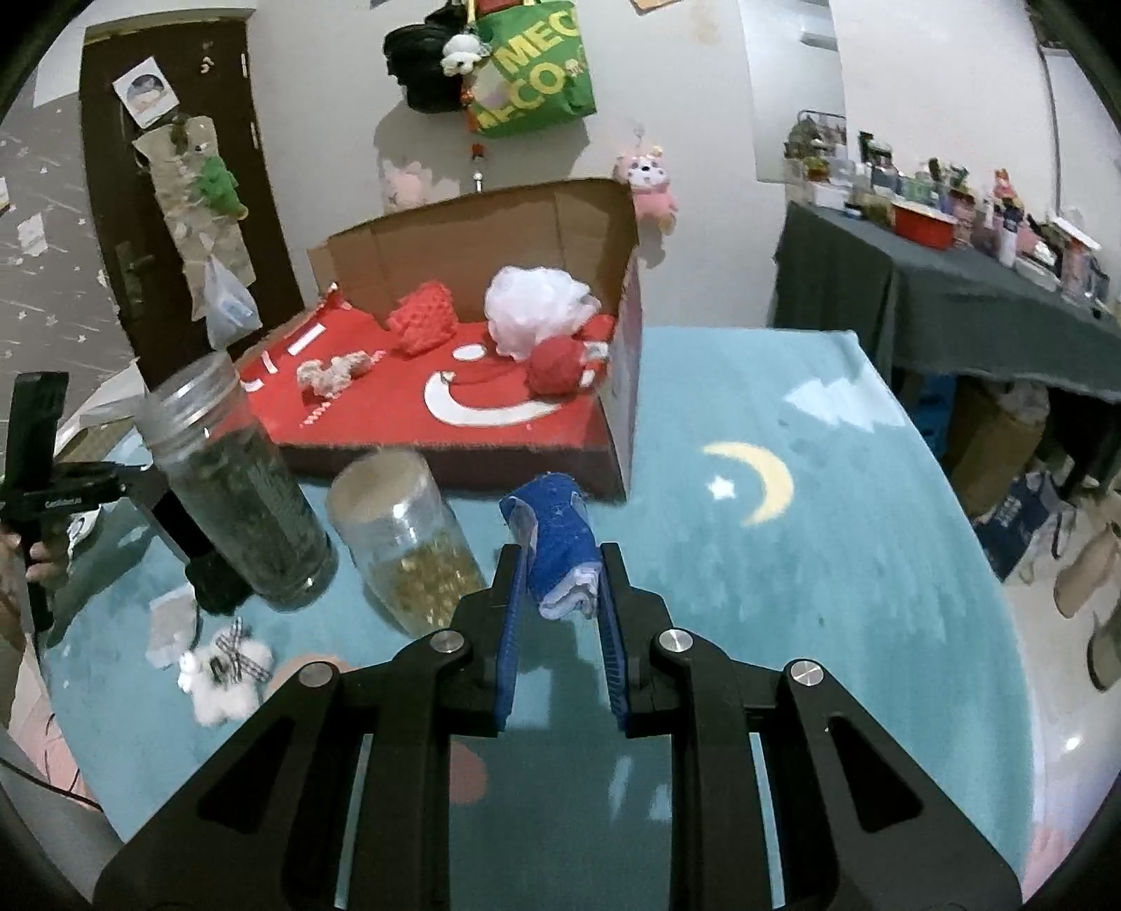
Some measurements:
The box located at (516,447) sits 20.1cm from the camera.
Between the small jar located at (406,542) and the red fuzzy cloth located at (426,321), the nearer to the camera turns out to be the small jar.
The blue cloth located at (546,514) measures 1.8cm across.
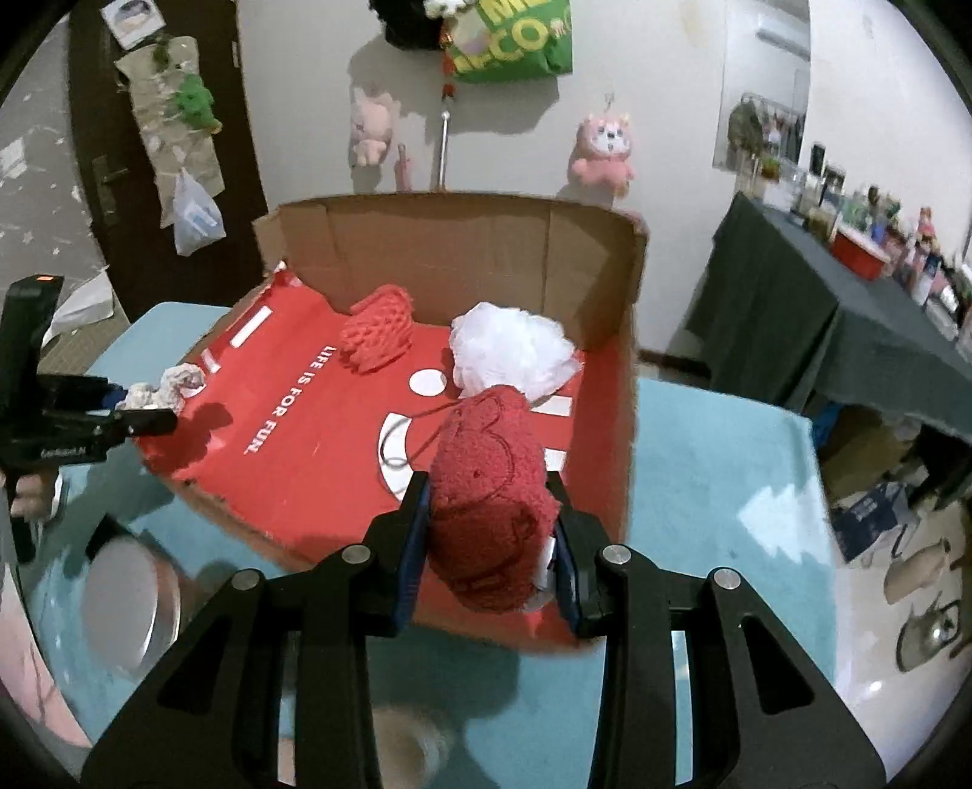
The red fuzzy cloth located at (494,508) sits 9.1cm from the camera.
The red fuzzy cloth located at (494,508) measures 3.4cm across.
